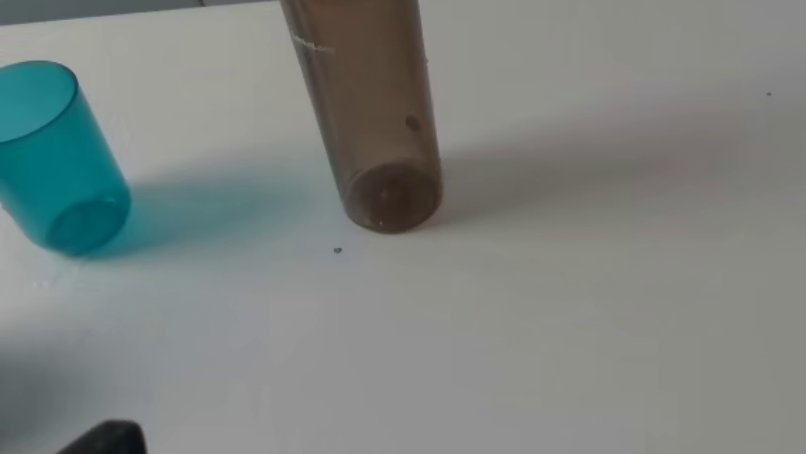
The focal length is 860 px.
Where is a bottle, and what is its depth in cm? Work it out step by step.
Pixel: (358, 69)
Edge pixels: (301, 64), (422, 47)
Span in pixels = √((422 - 301)² + (64 - 47)²) = 122 px
Real span ≈ 5.8 cm
Depth = focal length · real span / span in pixels = 860 · 5.8 / 122 = 40.9 cm
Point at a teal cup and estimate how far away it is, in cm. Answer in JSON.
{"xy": [55, 161], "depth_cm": 45.5}
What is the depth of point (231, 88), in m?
0.58
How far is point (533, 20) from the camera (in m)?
0.61
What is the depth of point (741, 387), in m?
0.41
